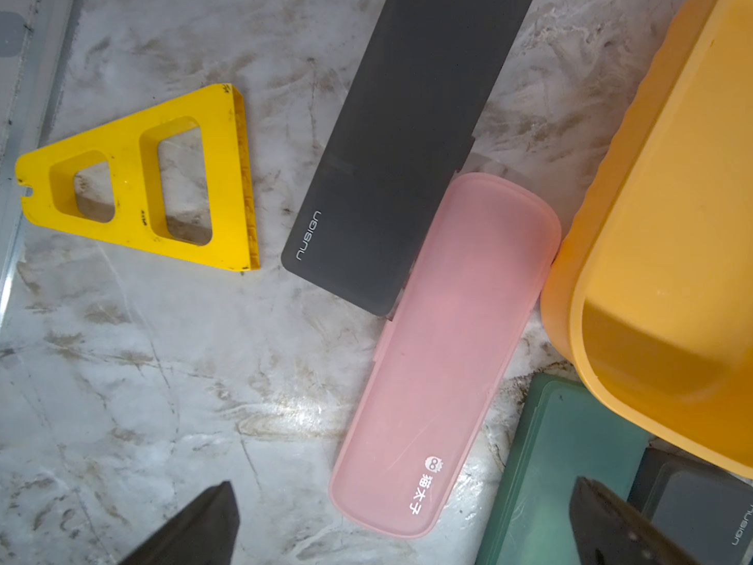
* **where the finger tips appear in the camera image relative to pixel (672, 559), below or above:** above
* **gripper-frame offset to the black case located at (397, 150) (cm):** left 0.4 / up 7.2 / forward 13.9
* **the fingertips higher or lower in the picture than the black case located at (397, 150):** lower
